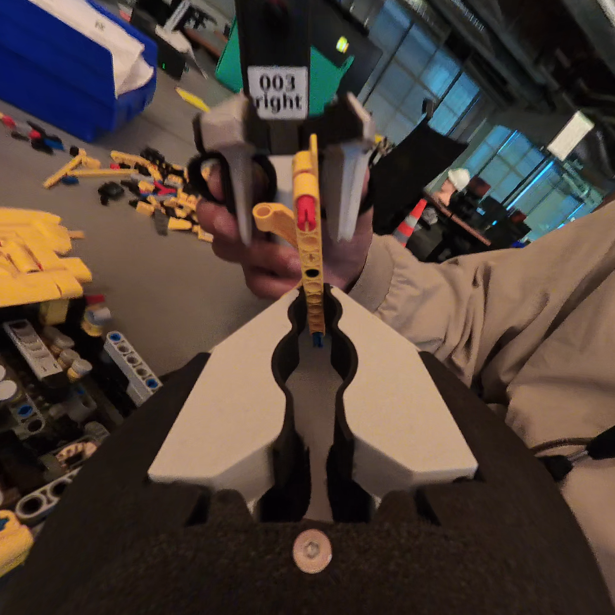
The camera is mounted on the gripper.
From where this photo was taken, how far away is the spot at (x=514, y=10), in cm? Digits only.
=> 407
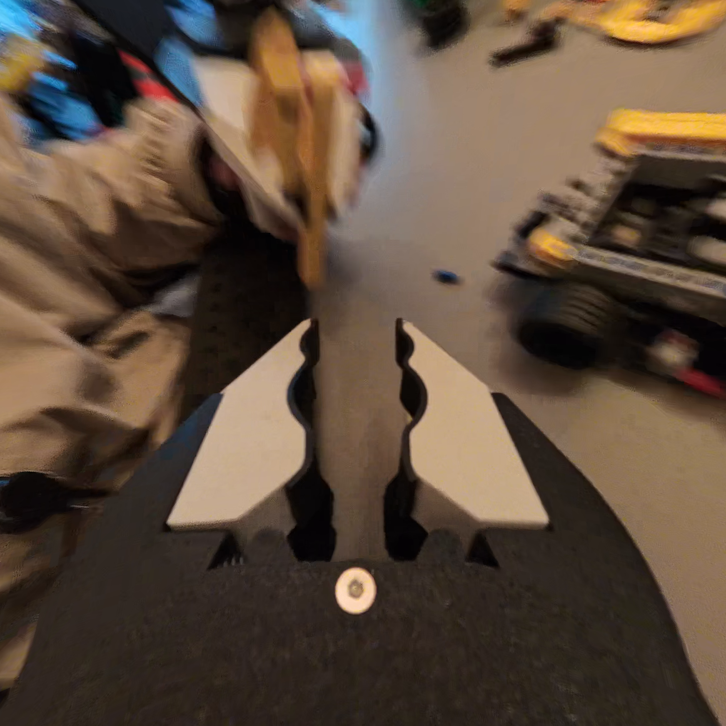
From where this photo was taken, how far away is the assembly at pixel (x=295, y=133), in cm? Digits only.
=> 9
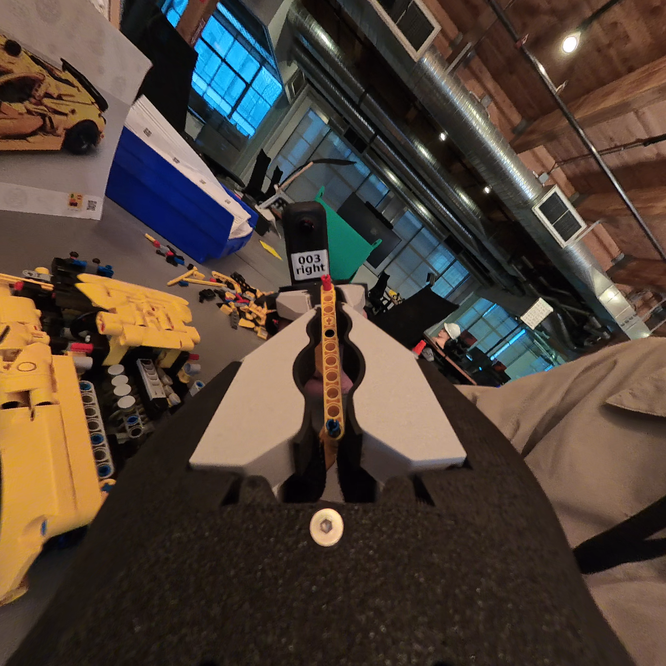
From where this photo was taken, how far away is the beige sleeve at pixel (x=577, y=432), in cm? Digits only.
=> 32
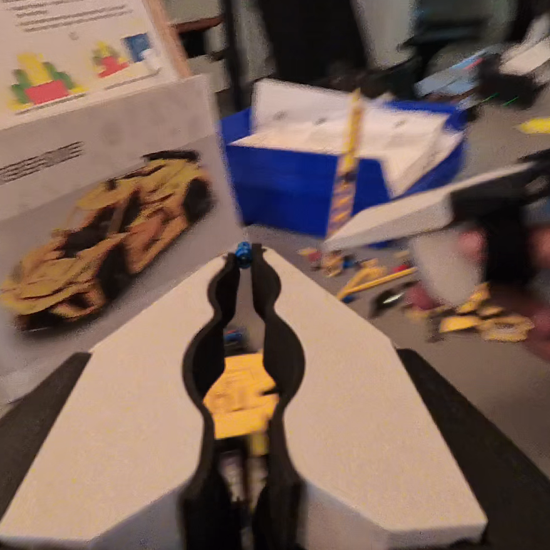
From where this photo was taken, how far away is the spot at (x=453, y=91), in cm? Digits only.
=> 114
